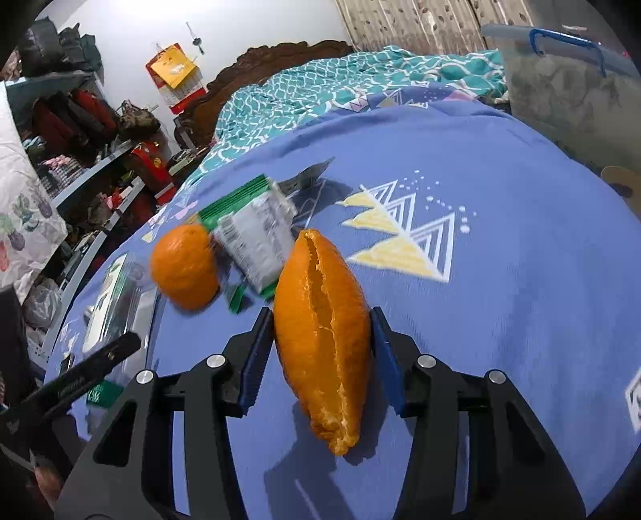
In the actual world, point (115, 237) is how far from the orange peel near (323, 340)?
1697 millimetres
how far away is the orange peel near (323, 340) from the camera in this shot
94 millimetres
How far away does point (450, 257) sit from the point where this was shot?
150 millimetres
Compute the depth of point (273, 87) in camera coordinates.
1588 millimetres
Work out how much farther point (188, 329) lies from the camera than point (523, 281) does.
83 millimetres
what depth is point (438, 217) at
180 millimetres
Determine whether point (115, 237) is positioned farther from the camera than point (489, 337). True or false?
True
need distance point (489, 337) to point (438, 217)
107 millimetres
